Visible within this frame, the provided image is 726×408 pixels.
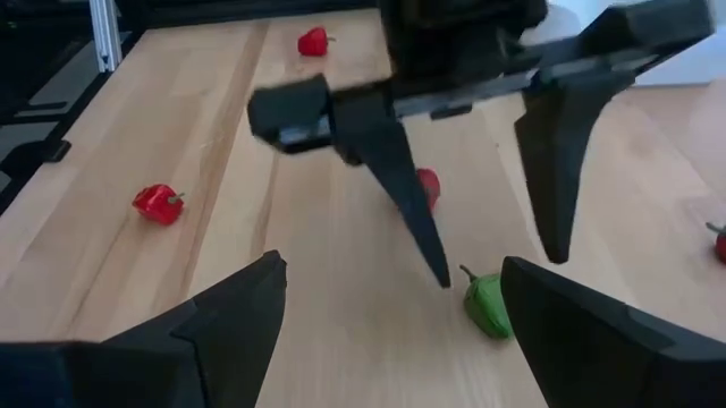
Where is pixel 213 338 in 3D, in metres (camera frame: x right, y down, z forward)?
(-0.026, 0.023, 0.063)

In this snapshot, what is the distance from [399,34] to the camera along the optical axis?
0.151 metres

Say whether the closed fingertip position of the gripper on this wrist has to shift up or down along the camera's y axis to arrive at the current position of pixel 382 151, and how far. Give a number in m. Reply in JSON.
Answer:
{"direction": "up", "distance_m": 0.041}

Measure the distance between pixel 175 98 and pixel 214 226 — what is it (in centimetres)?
20.5

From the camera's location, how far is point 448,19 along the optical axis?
13.7 centimetres

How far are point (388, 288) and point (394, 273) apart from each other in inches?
0.45

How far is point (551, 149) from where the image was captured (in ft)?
0.506

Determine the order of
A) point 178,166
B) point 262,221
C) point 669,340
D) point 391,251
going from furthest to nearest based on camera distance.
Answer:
point 178,166
point 262,221
point 391,251
point 669,340

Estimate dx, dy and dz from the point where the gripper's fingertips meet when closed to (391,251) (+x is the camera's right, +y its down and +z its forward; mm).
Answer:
(7, 13, 144)

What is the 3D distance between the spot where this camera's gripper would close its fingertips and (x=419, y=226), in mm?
51

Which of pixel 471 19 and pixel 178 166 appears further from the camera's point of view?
pixel 178 166

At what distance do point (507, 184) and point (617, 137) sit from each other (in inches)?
4.41

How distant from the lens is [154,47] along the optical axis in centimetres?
49.0

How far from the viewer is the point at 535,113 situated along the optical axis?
0.551ft

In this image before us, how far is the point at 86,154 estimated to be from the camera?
0.352m

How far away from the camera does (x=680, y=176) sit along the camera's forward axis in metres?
0.274

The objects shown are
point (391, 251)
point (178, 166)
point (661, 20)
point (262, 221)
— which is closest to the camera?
point (661, 20)

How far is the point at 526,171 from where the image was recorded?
0.592 feet

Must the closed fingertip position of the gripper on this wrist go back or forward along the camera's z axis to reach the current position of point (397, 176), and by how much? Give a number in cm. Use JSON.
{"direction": "forward", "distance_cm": 4.6}

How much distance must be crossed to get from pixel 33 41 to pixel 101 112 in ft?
0.910

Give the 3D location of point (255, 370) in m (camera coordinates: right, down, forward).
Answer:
(-0.025, 0.037, 0.084)

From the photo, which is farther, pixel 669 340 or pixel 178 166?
pixel 178 166

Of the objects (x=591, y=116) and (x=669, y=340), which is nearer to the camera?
(x=669, y=340)

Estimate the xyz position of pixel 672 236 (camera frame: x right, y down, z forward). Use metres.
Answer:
(0.203, 0.020, 0.242)

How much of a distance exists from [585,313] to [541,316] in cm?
1.5

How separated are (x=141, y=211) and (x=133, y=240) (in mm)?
24

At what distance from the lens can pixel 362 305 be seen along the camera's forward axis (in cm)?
22.8
